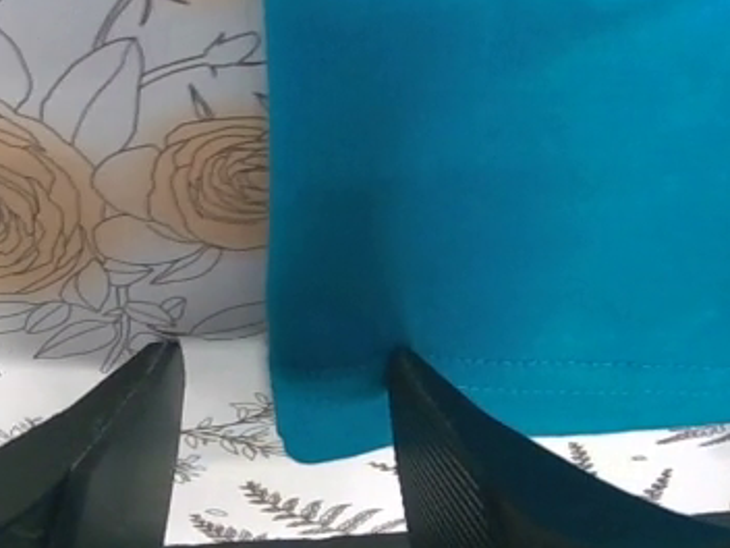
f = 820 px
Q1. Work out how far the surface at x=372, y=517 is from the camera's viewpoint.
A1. about 198 mm

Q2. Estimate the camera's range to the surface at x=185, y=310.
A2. about 139 mm

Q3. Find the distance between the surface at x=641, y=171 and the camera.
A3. about 121 mm

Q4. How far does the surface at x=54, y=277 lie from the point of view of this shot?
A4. about 130 mm

